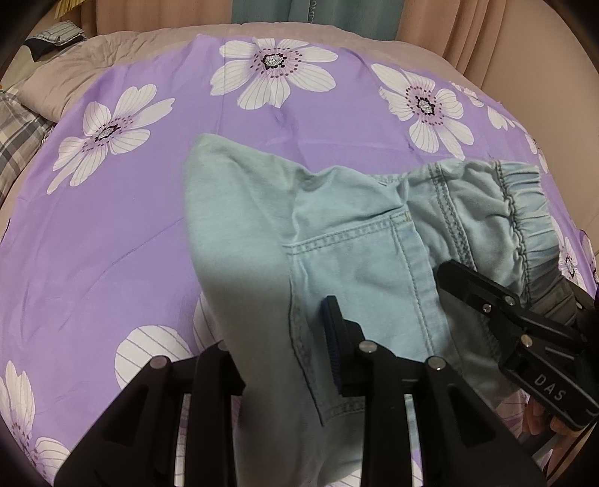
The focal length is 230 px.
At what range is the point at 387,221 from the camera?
13.0 cm

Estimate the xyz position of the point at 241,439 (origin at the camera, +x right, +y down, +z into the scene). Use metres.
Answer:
(-0.025, 0.081, 0.068)

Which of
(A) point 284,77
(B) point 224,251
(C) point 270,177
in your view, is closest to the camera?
(B) point 224,251

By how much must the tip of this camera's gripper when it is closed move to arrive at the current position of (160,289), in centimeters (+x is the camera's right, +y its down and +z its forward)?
(-10.0, -0.3, 1.0)

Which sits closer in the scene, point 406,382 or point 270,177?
point 406,382

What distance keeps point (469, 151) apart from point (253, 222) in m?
0.429

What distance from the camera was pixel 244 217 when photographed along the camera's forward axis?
96mm

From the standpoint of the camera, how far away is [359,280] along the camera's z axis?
0.124m

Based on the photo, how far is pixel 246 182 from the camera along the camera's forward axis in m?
0.108

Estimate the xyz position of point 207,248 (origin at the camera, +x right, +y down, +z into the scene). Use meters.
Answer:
(-0.036, 0.001, 0.083)

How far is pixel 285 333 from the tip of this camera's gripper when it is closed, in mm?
41

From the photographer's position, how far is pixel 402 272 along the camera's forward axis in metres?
0.124

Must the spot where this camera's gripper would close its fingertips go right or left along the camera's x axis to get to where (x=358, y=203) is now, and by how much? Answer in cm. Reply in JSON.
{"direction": "right", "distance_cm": 3.4}

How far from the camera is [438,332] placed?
4.46 inches

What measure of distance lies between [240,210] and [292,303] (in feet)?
0.158

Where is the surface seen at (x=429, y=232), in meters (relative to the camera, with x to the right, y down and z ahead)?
(0.079, -0.008, 0.127)

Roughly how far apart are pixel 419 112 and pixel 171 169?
39.9 cm

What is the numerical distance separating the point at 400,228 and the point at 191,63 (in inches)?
17.72

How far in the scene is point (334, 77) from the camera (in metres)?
0.308

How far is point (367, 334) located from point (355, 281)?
0.031m

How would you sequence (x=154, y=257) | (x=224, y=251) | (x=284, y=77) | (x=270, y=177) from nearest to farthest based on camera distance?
1. (x=224, y=251)
2. (x=270, y=177)
3. (x=154, y=257)
4. (x=284, y=77)

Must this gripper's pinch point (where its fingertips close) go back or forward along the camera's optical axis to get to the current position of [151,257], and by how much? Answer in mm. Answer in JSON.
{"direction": "forward", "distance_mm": 22}

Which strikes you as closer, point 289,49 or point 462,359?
point 462,359

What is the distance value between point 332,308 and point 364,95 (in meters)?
0.341

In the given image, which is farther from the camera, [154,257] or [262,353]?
[154,257]

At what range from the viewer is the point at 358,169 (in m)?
0.232

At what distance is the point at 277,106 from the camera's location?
0.283 m
